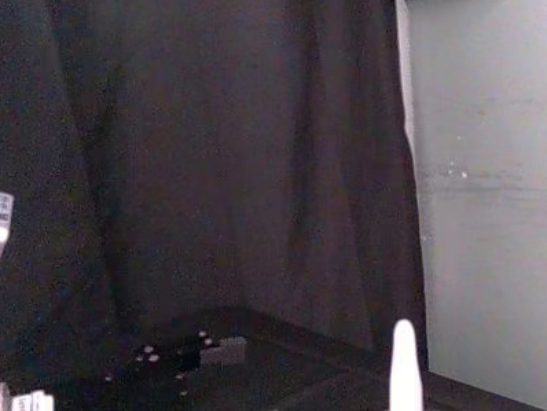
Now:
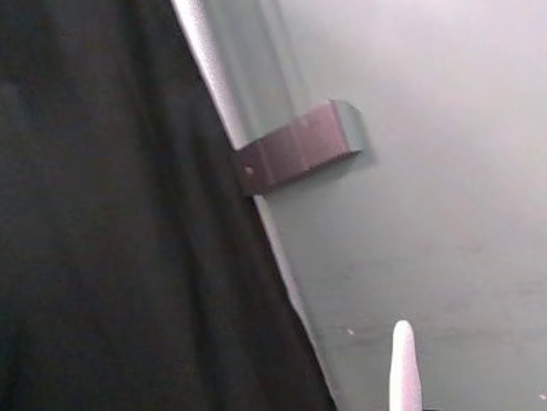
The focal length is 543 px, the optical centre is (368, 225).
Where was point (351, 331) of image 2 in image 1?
[464, 174]
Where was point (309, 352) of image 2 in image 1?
[410, 186]
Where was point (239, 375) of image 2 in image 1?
[331, 189]
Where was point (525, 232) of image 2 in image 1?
out of view
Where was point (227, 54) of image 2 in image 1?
out of view
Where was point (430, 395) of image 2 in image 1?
[537, 261]
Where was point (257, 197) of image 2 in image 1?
out of view
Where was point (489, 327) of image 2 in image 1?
out of view
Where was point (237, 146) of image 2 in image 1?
out of view
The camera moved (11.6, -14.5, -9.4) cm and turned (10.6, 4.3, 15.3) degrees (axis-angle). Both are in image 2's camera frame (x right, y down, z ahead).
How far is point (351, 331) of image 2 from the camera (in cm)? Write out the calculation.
Match in image 1: (464, 174)
Lens distortion: small
With the camera's turn undone = (464, 174) rotated by (-10.6, -4.3, -15.3) degrees = (419, 256)
Shift in y = 256 - 331 = -75 px
Pixels from centre = 256 - 225 = 31 px
Depth = (focal length * move down - pixels from centre * move ahead) / shift = (543 * (-14.5) - 31 * (-9.4)) / (-75) = (-7873.5 - (-291.4)) / (-75) = -7582.1 / (-75) = 101.1 cm
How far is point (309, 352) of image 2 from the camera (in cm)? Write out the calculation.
Match in image 1: (410, 186)
Lens distortion: small
With the camera's turn undone = (410, 186) rotated by (-10.6, -4.3, -15.3) degrees = (371, 281)
Shift in y = 281 - 352 = -71 px
Pixels from centre = 281 - 225 = 56 px
Depth = (focal length * move down - pixels from centre * move ahead) / shift = (543 * (-14.5) - 56 * (-9.4)) / (-71) = (-7873.5 - (-526.4)) / (-71) = -7347.1 / (-71) = 103.5 cm
